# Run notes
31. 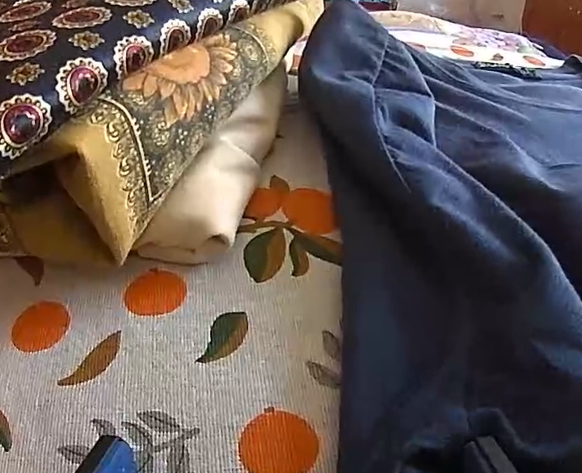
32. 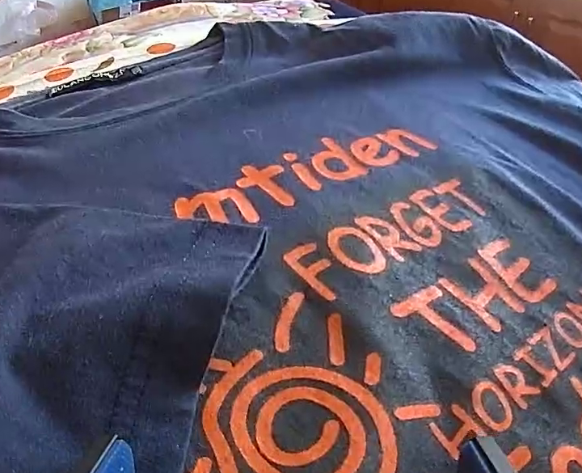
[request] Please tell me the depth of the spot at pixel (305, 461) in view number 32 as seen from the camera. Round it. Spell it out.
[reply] twelve centimetres
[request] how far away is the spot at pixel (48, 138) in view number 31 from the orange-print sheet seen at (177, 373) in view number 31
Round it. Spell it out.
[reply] seven centimetres
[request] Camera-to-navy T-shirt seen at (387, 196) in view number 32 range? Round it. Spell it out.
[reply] twenty centimetres
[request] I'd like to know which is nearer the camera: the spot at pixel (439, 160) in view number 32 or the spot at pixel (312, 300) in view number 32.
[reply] the spot at pixel (312, 300) in view number 32
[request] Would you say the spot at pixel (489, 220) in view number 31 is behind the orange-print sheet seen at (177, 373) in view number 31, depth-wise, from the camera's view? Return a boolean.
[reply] true
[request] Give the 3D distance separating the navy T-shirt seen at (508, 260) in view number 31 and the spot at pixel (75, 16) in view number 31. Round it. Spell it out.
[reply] fourteen centimetres
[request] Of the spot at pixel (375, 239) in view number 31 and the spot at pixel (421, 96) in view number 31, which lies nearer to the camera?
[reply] the spot at pixel (375, 239) in view number 31
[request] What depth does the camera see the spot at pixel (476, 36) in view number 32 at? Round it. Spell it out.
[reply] thirty-three centimetres
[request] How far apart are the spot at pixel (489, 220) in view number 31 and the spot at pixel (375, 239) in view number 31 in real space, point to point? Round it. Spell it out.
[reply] four centimetres
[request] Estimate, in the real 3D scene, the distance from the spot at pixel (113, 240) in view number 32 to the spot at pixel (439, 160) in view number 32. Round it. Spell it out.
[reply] fifteen centimetres
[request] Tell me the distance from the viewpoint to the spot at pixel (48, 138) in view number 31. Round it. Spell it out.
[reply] eleven centimetres
